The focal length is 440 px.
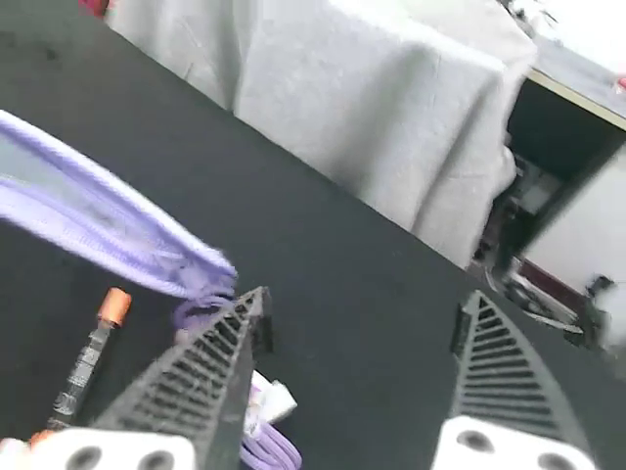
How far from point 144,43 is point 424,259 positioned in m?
0.442

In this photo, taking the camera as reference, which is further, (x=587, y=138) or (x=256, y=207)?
(x=587, y=138)

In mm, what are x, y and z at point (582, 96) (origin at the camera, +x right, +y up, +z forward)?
(740, 393, 1251)

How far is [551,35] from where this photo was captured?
5.260 ft

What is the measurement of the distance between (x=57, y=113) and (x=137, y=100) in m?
0.082

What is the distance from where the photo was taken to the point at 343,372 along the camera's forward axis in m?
0.314

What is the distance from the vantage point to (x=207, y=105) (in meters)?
0.504

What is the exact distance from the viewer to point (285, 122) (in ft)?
1.748

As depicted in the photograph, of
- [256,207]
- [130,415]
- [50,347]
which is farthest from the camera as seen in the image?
[256,207]

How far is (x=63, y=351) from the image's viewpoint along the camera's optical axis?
0.260 meters

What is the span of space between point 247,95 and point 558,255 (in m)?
1.404

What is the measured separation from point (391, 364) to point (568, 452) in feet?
0.871

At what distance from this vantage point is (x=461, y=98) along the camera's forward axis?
0.463 metres

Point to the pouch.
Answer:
(89, 225)

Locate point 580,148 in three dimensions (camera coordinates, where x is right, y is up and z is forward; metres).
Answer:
(0.809, 0.271, 1.378)

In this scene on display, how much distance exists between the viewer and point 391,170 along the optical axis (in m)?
0.515

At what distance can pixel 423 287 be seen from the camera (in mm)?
403

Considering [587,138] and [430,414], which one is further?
[587,138]
